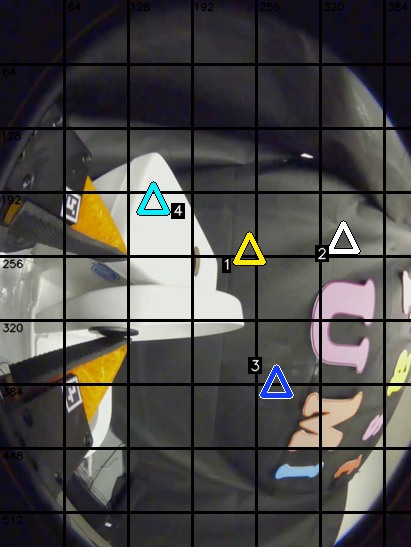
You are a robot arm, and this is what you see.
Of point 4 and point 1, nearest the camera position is point 4.
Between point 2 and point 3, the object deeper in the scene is point 3.
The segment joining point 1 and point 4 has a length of 17.0 in.
